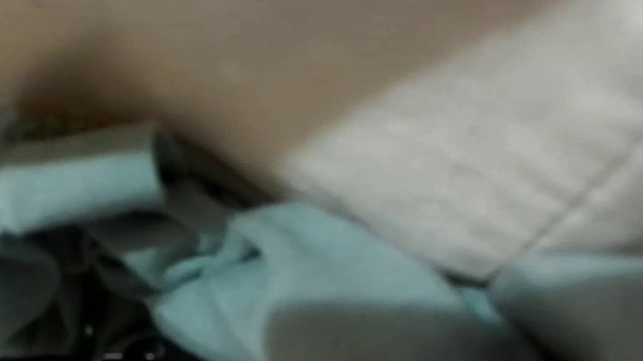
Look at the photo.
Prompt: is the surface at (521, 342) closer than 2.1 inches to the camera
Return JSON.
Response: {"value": false}

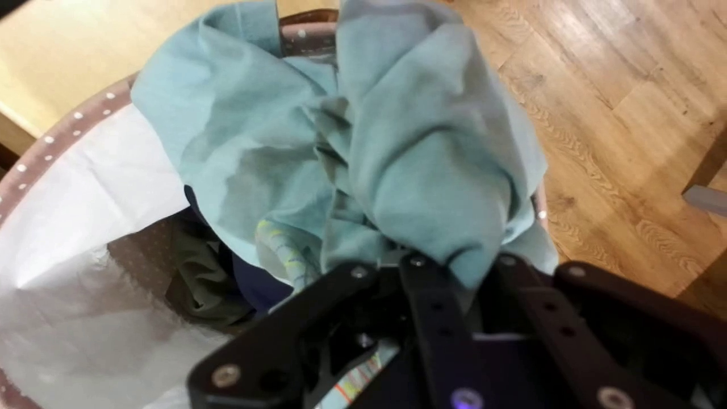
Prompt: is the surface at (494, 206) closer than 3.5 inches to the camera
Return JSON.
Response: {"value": false}

